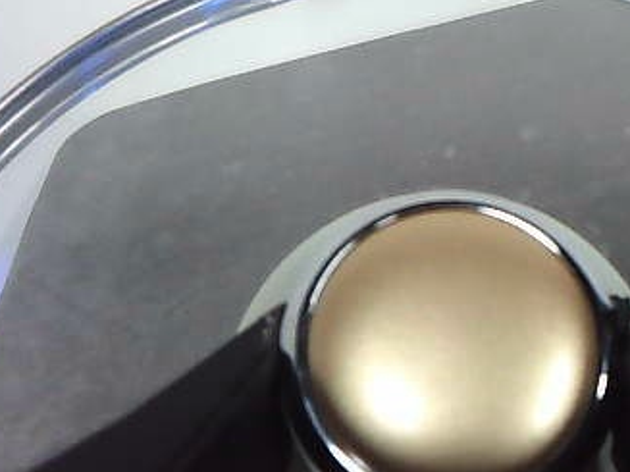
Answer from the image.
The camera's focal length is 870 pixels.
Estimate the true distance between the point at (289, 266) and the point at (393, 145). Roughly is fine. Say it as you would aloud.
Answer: sixty-one centimetres
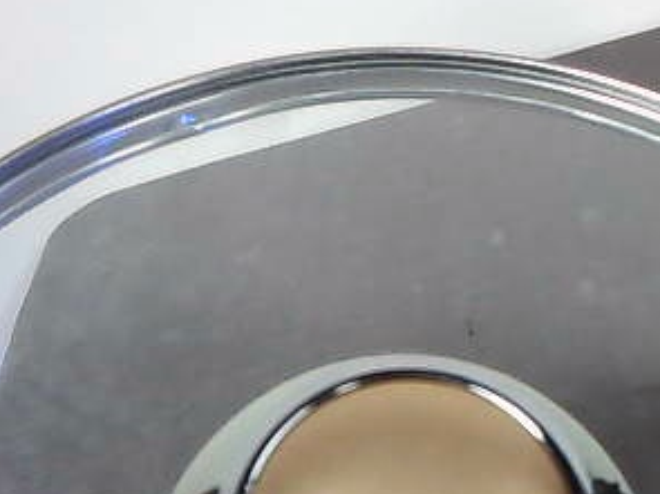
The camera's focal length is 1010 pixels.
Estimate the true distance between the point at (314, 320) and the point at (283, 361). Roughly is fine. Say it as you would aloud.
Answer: four centimetres
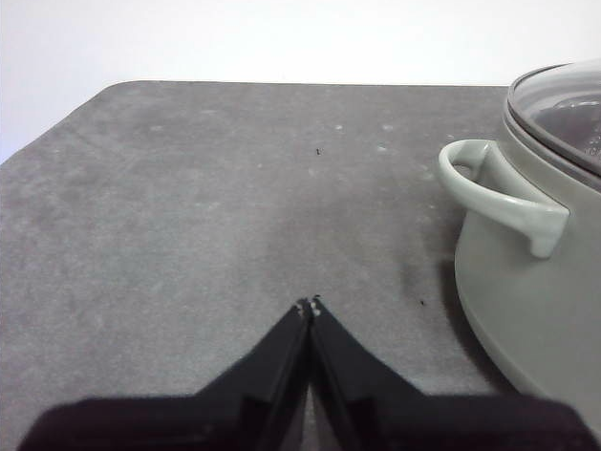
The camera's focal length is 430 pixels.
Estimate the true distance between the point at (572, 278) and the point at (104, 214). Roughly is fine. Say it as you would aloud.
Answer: thirty-six centimetres
